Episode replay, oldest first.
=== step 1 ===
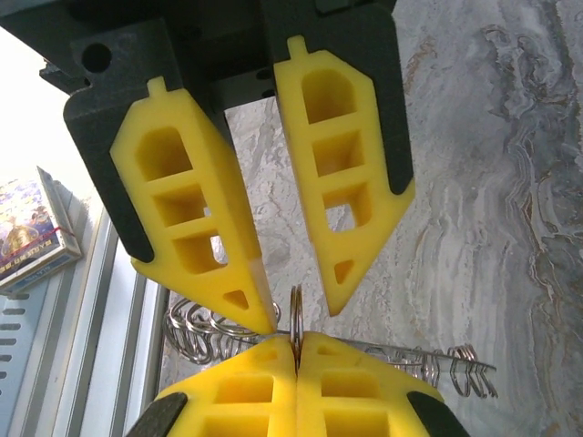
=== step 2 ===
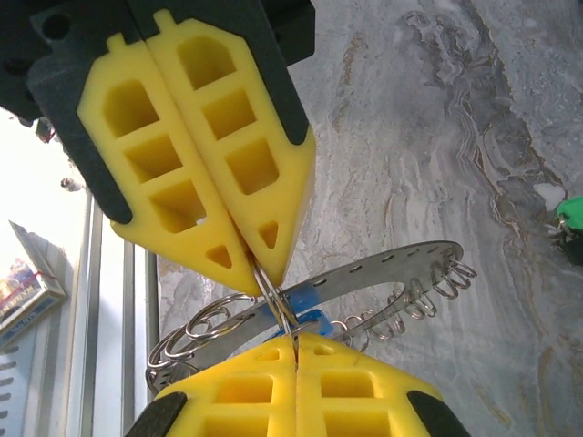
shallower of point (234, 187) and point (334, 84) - point (234, 187)
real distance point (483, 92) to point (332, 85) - 128 mm
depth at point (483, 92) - 295 mm
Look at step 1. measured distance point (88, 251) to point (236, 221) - 243 mm
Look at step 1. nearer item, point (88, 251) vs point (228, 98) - point (228, 98)
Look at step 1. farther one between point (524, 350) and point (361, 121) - point (524, 350)
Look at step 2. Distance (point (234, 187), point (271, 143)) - 13 mm
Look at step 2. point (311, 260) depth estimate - 256 mm
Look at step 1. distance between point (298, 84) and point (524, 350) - 231 mm
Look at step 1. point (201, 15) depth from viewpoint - 79 mm
